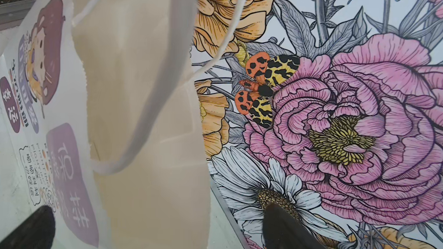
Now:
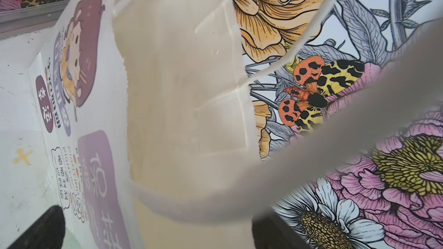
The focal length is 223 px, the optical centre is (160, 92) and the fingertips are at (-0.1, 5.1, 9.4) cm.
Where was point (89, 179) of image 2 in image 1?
[57, 168]
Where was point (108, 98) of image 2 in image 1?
[70, 95]
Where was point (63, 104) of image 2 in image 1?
[30, 104]
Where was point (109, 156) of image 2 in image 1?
[74, 143]
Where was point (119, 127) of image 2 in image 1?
[80, 118]
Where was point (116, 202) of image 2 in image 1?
[81, 180]
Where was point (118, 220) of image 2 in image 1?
[84, 196]
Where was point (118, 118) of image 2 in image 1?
[79, 111]
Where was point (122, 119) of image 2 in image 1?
[83, 111]
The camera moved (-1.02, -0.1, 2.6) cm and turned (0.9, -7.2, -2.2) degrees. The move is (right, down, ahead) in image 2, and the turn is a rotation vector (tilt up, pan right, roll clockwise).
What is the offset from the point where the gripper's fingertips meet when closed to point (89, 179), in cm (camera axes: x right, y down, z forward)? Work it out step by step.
In image 1: (57, 168)
Lens distortion: small
Corrected for the turn = (57, 168) rotated by (-0.9, 7.2, 2.2) degrees = (86, 165)
Shift in y = 165 - 179 = -14 px
Pixels from centre = 165 - 92 = 73 px
Depth = (focal length · move down - pixels from centre · move ahead) / shift = (223 · (-0.1) - 73 · 2.6) / (-14) = (-22.3 - 189.8) / (-14) = -212.1 / (-14) = 15.2 cm
Right of the camera ≈ -4.8 cm
Down from the camera ≈ 5.5 cm
Offset = (right, down, depth) - fingertips = (-4.8, 5.5, 15.2) - (-0.1, 5.1, 9.4) = (-4.7, 0.4, 5.8) cm
Between the fingers? no
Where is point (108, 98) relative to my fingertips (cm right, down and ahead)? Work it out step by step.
In image 1: (70, 95)
Lens distortion: small
Corrected for the turn = (70, 95) rotated by (-0.9, 7.2, 2.2) degrees = (101, 96)
Shift in x = 101 - 108 = -7 px, too small to triangulate
Estimated depth ≈ 11.0 cm
Right of the camera = (x - centre x) · depth / focal length = (108 - 160) · 11.0 / 223 = -2.6 cm
Down from the camera = (y - centre y) · depth / focal length = (98 - 92) · 11.0 / 223 = 0.3 cm
Offset = (right, down, depth) - fingertips = (-2.6, 0.3, 11.0) - (-0.1, 5.1, 9.4) = (-2.5, -4.8, 1.6) cm
Between the fingers? no
